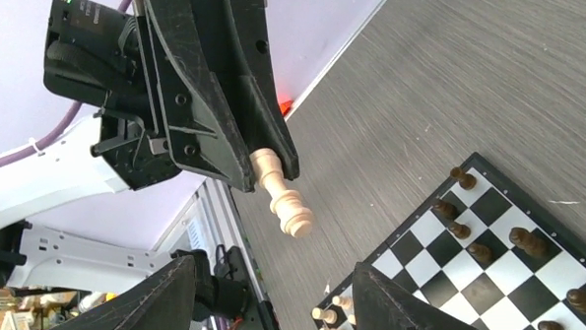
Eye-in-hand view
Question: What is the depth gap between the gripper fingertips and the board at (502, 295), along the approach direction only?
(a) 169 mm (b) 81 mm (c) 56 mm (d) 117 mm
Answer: (d) 117 mm

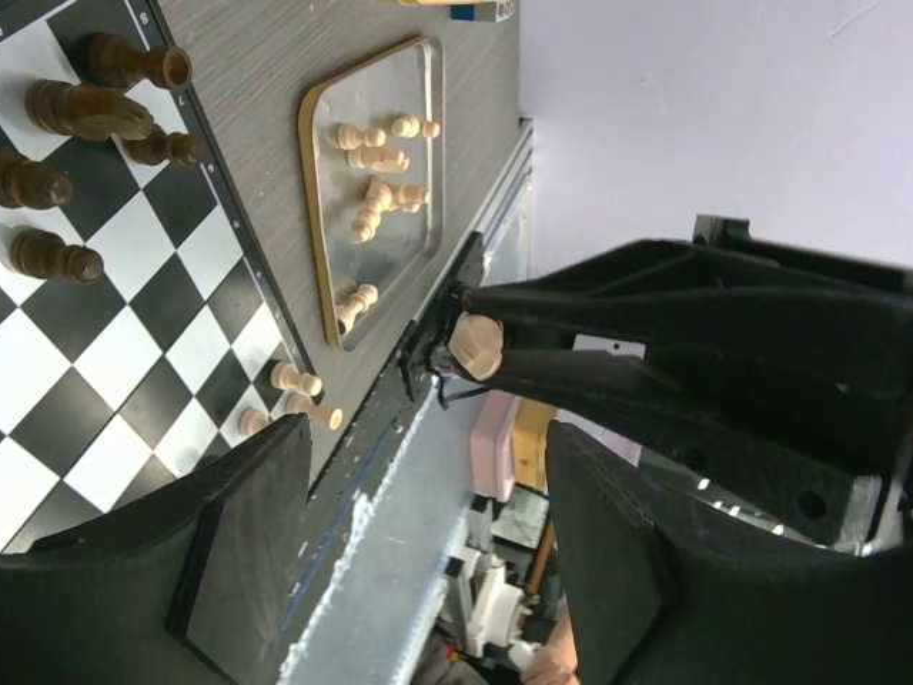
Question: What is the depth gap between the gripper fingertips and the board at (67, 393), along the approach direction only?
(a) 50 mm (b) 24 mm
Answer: (a) 50 mm

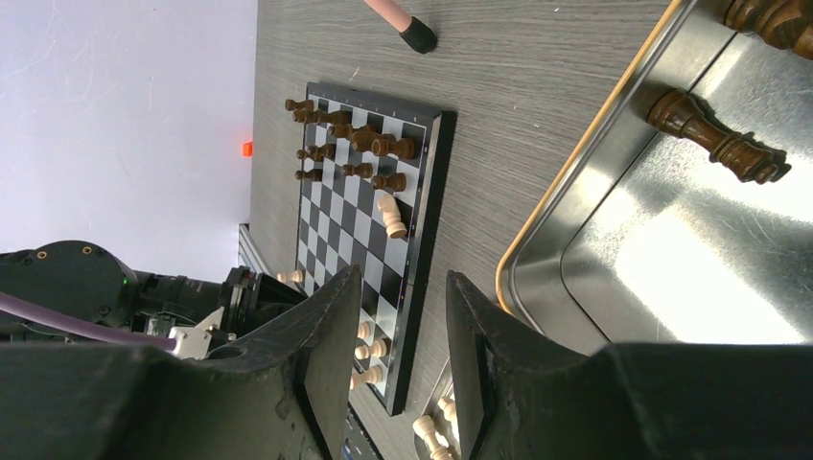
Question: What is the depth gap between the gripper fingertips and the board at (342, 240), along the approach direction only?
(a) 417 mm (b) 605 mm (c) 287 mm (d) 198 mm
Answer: (d) 198 mm

